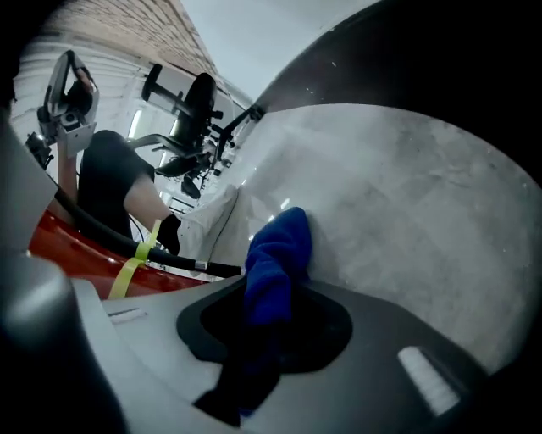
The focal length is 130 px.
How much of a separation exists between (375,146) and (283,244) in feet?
0.408

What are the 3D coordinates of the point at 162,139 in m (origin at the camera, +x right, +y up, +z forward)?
(-0.695, 0.478, 0.618)

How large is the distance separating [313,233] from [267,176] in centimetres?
17.0

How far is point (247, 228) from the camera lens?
22.3 centimetres

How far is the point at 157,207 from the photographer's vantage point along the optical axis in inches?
11.29

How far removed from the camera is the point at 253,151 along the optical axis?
17.45 inches

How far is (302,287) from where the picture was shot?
0.262 ft

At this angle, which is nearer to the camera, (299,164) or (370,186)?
(370,186)

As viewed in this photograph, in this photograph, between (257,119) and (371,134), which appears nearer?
(371,134)

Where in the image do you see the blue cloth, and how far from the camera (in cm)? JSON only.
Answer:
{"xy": [276, 259], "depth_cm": 10.0}

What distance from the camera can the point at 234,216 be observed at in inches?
12.00

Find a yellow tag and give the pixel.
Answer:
(135, 259)

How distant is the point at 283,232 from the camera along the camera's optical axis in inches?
4.36

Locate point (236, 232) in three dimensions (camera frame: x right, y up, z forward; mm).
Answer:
(-66, -40, 252)

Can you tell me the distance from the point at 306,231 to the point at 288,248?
0.026 metres

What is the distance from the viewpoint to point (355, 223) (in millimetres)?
85

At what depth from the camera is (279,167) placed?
0.225m

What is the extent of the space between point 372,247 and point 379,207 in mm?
29
